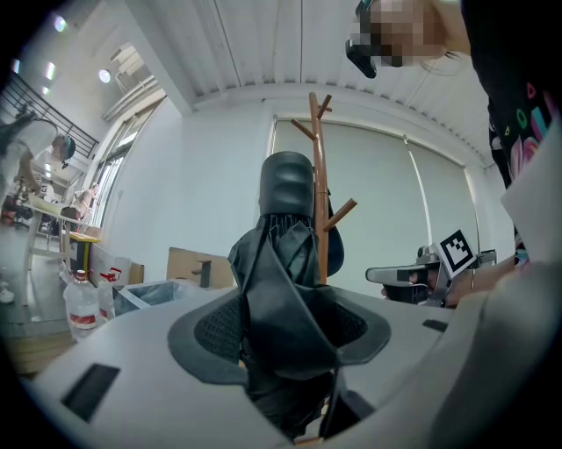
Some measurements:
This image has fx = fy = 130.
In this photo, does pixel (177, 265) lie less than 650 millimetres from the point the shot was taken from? no
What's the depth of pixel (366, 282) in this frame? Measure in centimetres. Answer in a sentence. In camera coordinates, pixel (366, 282) has a depth of 100.6 centimetres.
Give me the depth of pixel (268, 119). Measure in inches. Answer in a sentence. From the viewpoint of this photo, pixel (268, 119) is 46.2 inches away.
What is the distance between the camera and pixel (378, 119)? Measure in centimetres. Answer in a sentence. Pixel (378, 119) has a depth from the camera of 124.7 centimetres.
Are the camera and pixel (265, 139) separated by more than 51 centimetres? yes
